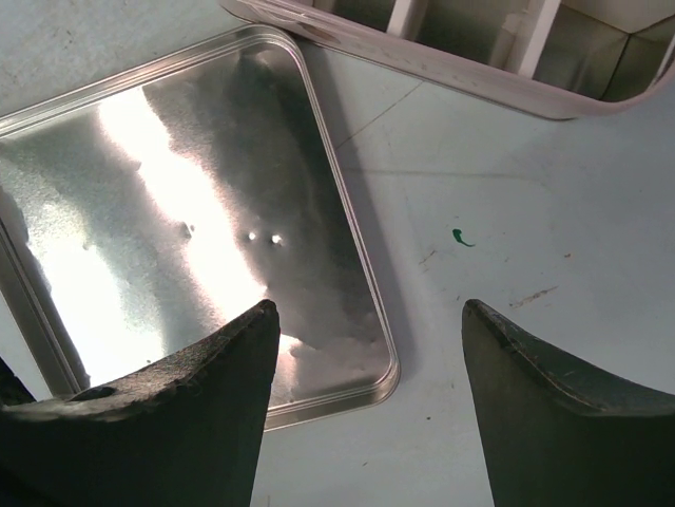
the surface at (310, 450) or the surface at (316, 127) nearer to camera the surface at (316, 127)
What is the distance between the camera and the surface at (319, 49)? ~204 mm
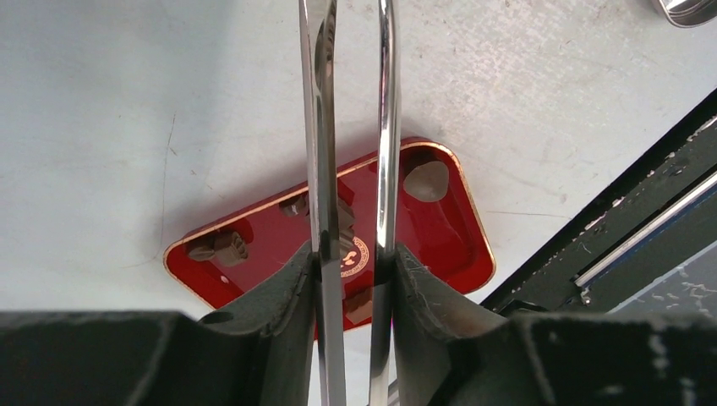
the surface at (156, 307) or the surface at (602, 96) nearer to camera the surface at (602, 96)
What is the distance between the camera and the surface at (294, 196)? ~262 mm
